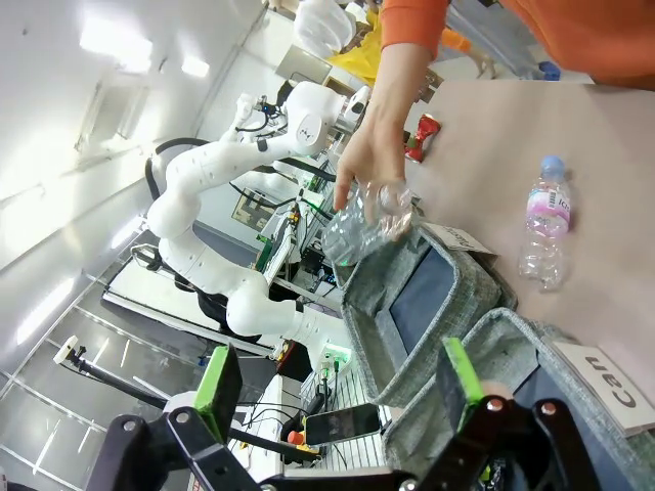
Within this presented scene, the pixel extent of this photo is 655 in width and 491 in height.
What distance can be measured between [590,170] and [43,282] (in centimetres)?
378.9

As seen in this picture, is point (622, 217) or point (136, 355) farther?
point (136, 355)

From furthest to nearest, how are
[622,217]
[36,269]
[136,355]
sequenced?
[136,355] → [36,269] → [622,217]

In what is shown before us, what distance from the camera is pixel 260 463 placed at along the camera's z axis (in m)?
1.06

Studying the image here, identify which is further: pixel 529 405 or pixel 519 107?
pixel 519 107

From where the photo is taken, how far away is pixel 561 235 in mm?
378

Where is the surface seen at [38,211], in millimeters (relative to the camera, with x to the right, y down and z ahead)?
(-2265, -321, 2260)

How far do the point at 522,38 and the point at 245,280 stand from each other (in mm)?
2233

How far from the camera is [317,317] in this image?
43.60 inches

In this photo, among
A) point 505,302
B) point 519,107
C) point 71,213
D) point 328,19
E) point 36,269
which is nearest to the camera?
point 505,302

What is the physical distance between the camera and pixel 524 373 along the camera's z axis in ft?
1.13

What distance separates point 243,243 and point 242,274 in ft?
15.70

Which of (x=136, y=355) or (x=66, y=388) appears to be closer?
(x=66, y=388)

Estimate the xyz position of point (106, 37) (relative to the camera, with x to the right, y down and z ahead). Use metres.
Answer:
(-1.625, -1.578, 2.050)

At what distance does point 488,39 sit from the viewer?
1.69 metres

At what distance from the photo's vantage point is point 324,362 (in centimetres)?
106.2

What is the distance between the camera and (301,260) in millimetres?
2739

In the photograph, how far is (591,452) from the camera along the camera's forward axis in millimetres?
229

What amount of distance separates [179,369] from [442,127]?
3539 millimetres

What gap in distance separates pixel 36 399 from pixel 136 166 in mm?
2729

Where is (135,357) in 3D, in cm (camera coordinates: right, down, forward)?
(-193.3, 105.3, 327.5)

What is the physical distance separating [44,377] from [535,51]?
4.65 metres

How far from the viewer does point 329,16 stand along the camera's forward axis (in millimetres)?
2071
